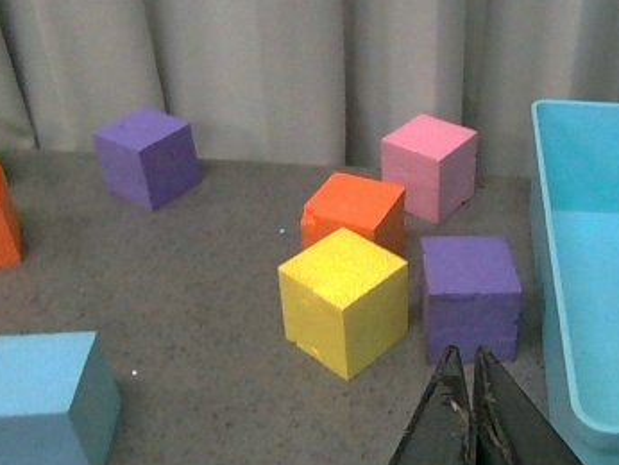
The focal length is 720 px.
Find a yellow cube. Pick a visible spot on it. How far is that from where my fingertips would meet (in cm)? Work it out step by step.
Where the fingertips would meet: at (444, 365), depth ≈ 10.0 cm
Yellow cube: at (346, 285), depth ≈ 43.4 cm
Forward = object depth − fingertip depth = 43.4 − 10.0 = 33.4 cm
Right of the fingertips ≈ -3.4 cm
Down from the fingertips ≈ 2.6 cm
Straight-line distance = √(forward² + right² + down²) = √(33.4² + (-3.4)² + 2.6²) = 33.7 cm
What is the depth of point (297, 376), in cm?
45.5
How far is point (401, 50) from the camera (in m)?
0.62
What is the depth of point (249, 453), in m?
0.41
